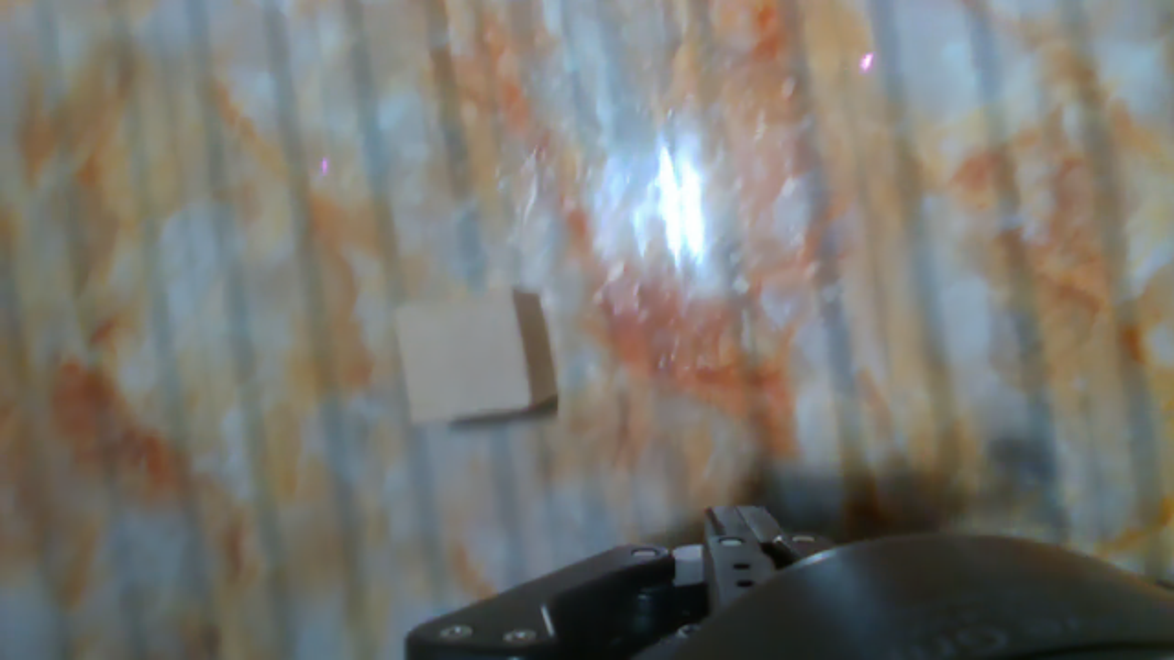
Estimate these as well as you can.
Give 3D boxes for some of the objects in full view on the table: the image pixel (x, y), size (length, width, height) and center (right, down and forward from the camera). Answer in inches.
- beige square block: [487, 354], [2.5, 2.2, 2.5], [-2.0, 0.5, 16.2] in

